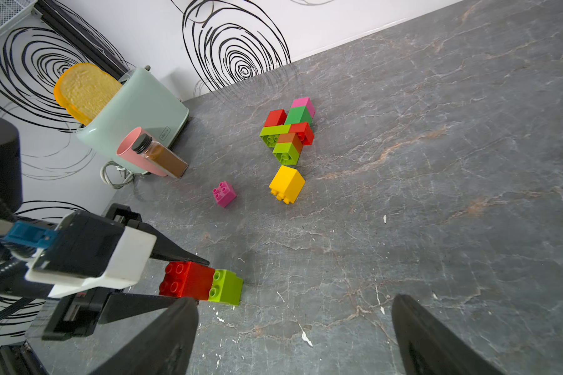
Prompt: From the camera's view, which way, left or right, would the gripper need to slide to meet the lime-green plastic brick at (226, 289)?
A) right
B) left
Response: B) left

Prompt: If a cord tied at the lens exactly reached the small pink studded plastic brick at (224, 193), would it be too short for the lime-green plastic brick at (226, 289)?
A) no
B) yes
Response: A) no

